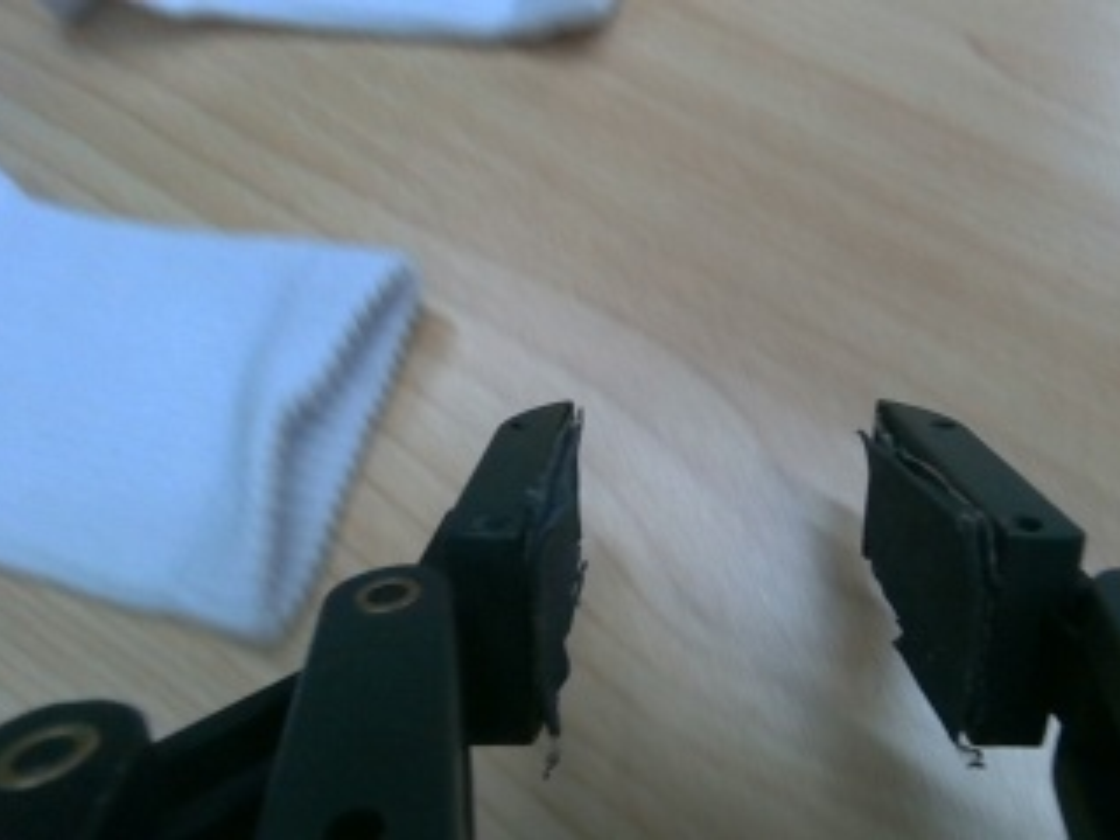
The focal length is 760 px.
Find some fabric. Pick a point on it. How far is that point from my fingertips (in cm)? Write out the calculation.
Where the fingertips would meet: at (720, 463), depth: about 11.2 cm
Fabric: at (159, 362), depth: about 14.0 cm
Forward = object depth - fingertip depth = 14.0 - 11.2 = 2.8 cm
Right of the fingertips: about -10.2 cm
Down from the fingertips: about -1.7 cm
Distance = sqrt(forward^2 + right^2 + down^2) = sqrt(2.8^2 + (-10.2)^2 + (-1.7)^2) = 10.7 cm
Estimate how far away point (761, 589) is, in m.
0.121
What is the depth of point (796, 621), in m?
0.119
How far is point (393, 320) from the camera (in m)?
0.140
